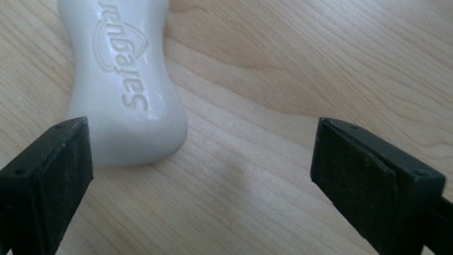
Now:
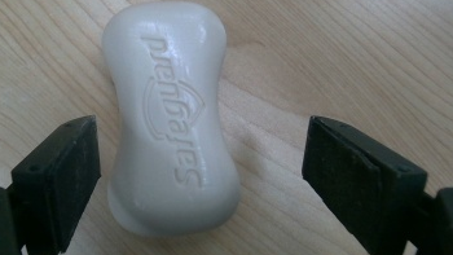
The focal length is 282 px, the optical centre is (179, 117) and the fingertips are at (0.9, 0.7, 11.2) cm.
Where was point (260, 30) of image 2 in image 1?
out of view
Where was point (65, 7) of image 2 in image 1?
out of view
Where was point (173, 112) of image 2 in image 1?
[119, 48]
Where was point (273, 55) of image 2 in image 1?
[215, 18]
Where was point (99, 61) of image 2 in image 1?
[57, 27]
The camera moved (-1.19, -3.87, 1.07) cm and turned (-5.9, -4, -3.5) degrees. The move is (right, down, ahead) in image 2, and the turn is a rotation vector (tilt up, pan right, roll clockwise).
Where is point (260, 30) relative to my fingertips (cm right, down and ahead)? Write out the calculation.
In image 1: out of view, so can't triangulate
Depth ≈ 13.8 cm
Right of the camera = (x − centre x) × depth / focal length = (260 − 179) × 13.8 / 282 = 4.0 cm
Down from the camera = (y − centre y) × depth / focal length = (30 − 117) × 13.8 / 282 = -4.3 cm
Offset = (right, down, depth) − fingertips = (4.0, -4.3, 13.8) − (0.9, 0.7, 11.2) = (3.1, -5.0, 2.6) cm
Would closing now pinch that exact spot? no
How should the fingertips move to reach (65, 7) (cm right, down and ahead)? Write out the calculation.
In image 1: out of view, so can't triangulate
Depth ≈ 13.6 cm
Right of the camera = (x − centre x) × depth / focal length = (65 − 179) × 13.6 / 282 = -5.5 cm
Down from the camera = (y − centre y) × depth / focal length = (7 − 117) × 13.6 / 282 = -5.3 cm
Offset = (right, down, depth) − fingertips = (-5.5, -5.3, 13.6) − (0.9, 0.7, 11.2) = (-6.4, -6.0, 2.4) cm
Would closing now pinch that exact spot? no
